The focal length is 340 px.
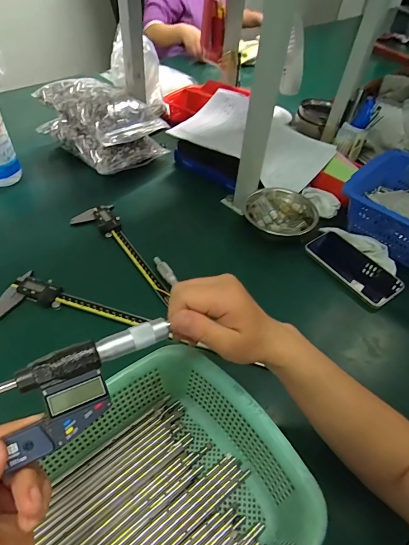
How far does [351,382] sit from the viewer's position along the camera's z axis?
1.060 ft

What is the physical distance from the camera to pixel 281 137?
28.00 inches

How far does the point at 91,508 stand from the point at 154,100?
2.676 ft

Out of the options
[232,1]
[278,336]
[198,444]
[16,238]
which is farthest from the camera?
[232,1]

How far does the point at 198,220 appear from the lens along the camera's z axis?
700 millimetres

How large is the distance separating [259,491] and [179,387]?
0.432ft

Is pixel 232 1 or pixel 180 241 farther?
pixel 232 1

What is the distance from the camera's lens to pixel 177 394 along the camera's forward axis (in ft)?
1.30

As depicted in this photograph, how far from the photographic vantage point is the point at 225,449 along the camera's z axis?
1.189ft

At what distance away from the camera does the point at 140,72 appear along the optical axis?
0.70 m

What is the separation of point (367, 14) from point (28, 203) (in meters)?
0.74

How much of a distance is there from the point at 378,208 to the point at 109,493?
0.53 meters

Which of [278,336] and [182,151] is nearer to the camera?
[278,336]

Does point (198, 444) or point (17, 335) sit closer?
point (198, 444)

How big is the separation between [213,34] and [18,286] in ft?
2.52

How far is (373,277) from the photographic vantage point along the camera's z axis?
0.62 metres

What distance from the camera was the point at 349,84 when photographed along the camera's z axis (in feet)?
2.29

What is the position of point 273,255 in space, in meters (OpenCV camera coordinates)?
(0.116, -0.029, 0.573)

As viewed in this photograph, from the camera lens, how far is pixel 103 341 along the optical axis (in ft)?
0.77

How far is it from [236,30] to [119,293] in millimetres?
708

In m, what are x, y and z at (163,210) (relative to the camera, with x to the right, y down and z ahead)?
(-0.090, -0.134, 0.737)

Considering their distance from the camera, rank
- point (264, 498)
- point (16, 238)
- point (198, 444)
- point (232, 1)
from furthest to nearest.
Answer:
point (232, 1), point (16, 238), point (198, 444), point (264, 498)

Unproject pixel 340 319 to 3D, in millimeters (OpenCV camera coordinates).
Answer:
(203, 70, 505)
